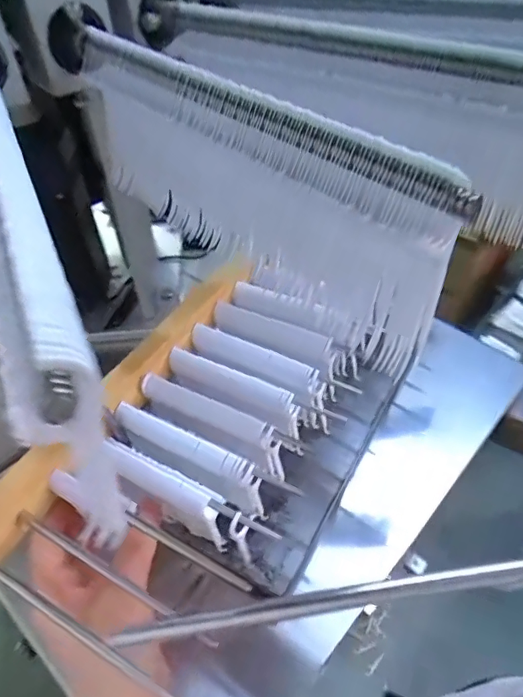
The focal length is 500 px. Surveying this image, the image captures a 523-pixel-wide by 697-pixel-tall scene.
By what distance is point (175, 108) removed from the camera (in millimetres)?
206

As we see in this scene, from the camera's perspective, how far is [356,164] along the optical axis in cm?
15.2

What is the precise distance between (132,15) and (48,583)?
311mm

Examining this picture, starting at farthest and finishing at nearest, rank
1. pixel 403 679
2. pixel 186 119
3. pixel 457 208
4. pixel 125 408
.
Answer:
pixel 403 679
pixel 125 408
pixel 186 119
pixel 457 208

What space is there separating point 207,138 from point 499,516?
1.471 meters

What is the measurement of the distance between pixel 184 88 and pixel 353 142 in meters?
0.088

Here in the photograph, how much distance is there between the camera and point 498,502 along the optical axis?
138.5cm

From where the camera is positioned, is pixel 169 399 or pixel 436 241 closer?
pixel 436 241

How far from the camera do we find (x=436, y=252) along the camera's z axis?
0.149 meters

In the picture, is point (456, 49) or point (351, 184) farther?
point (456, 49)

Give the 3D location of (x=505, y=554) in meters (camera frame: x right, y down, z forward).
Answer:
(0.675, 0.571, 1.398)

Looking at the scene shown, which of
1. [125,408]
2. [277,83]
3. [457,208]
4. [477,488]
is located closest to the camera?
[457,208]

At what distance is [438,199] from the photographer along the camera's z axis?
0.446 ft

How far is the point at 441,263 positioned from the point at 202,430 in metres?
0.229

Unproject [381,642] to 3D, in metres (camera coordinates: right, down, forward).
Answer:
(0.278, 0.684, 1.174)

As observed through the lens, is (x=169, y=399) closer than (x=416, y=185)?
No

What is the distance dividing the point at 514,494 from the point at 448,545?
0.761 ft

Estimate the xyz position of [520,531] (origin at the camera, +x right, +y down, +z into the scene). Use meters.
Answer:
(0.702, 0.495, 1.367)

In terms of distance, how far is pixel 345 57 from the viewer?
23.2cm

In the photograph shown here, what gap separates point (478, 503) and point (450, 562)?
0.583ft

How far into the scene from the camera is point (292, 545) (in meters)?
0.374

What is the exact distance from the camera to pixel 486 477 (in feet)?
4.572

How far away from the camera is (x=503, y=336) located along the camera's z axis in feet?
4.544
